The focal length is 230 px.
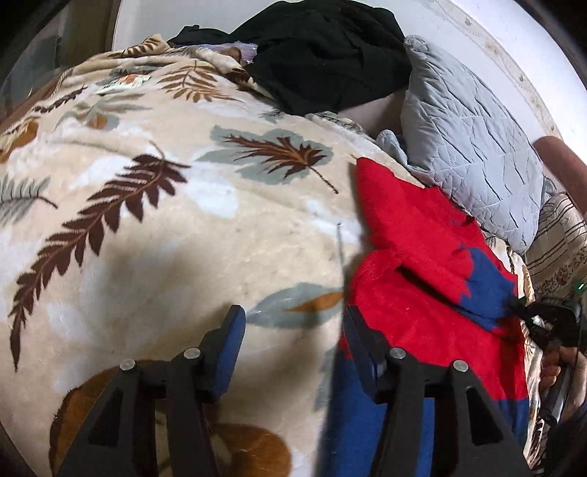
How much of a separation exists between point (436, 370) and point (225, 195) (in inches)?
6.97

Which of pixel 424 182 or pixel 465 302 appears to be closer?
pixel 465 302

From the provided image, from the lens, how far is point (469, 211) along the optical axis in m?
0.342

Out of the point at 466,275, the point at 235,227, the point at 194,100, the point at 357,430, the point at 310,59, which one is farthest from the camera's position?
the point at 310,59

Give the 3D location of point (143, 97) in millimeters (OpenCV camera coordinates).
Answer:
(-215, -223, 214)

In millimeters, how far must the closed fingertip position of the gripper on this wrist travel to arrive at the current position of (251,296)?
26

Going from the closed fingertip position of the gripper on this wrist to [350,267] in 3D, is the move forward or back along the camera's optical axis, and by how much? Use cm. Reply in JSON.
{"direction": "forward", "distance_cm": 4.9}

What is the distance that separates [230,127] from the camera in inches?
9.48

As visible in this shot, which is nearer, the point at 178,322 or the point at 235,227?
the point at 178,322

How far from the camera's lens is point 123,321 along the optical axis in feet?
0.305

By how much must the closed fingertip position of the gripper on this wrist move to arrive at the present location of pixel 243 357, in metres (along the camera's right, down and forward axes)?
(-0.026, 0.023, -0.020)

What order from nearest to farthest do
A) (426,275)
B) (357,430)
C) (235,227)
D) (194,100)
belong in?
1. (357,430)
2. (235,227)
3. (426,275)
4. (194,100)

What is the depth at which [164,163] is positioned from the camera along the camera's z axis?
167 millimetres

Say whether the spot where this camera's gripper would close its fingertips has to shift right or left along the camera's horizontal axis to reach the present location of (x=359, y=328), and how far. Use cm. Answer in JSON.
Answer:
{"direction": "right", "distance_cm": 3.1}

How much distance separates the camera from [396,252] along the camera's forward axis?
17.5 centimetres

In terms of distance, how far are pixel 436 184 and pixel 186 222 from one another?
374 millimetres

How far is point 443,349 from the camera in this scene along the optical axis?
15.8 cm

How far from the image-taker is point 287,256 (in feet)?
0.523

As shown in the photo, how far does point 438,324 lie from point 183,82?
47.9cm

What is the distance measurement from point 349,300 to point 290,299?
47 millimetres

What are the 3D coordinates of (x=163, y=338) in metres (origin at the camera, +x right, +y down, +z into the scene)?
(-0.068, 0.046, 0.098)

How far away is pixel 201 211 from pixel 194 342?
9.3cm

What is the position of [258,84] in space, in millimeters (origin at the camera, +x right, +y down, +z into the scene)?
(-59, -294, 312)

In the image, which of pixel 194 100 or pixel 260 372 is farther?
pixel 194 100

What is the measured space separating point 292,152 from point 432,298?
219 mm

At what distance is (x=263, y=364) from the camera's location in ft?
0.369

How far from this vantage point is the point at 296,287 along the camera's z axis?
0.149 metres
